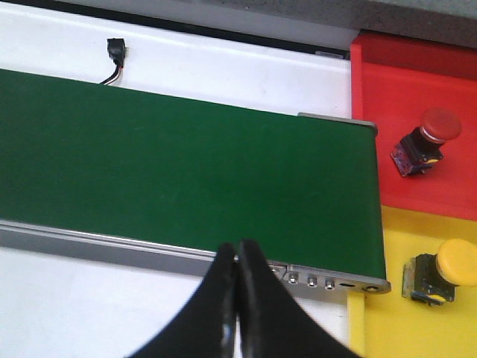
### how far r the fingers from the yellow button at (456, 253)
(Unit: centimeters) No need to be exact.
My estimate: 24 centimeters.

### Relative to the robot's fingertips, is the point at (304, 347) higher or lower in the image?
The point at (304, 347) is lower in the image.

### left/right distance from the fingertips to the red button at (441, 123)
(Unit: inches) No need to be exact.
Around 8 inches to the right.

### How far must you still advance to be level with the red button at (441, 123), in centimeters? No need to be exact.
25 centimeters from the fingertips.

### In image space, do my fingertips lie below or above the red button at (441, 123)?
In the 2D image, the fingertips are below the red button at (441, 123).

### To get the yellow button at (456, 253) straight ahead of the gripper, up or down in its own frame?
Move the gripper down.

